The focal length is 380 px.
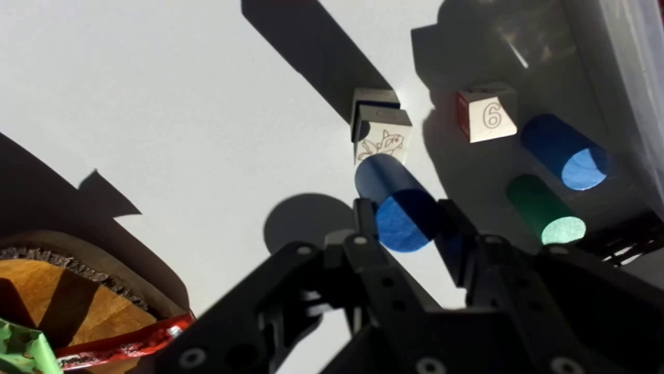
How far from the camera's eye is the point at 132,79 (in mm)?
265

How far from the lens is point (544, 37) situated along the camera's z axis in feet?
0.817

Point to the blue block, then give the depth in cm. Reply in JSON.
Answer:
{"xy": [399, 221], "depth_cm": 16.3}

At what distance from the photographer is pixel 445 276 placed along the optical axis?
354mm

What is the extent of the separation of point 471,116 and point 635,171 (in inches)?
5.02

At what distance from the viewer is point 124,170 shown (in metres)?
0.302

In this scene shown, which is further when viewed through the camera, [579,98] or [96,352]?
[96,352]

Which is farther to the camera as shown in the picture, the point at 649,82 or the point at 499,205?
the point at 499,205

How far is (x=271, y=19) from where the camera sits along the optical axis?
0.804 ft

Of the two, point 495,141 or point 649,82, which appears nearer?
point 649,82

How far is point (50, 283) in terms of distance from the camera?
341 mm

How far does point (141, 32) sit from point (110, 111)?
0.065m

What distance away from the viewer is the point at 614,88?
225 mm

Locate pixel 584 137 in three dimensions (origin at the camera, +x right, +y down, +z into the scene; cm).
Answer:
(15.4, -3.1, 23.5)

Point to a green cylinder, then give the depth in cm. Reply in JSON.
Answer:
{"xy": [547, 210], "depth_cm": 26.0}

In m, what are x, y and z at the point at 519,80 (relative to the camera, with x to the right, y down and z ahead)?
(0.128, -0.074, 0.263)

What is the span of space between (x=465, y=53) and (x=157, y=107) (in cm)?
21.8

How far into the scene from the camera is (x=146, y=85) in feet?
0.877

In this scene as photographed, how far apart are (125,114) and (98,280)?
126 millimetres
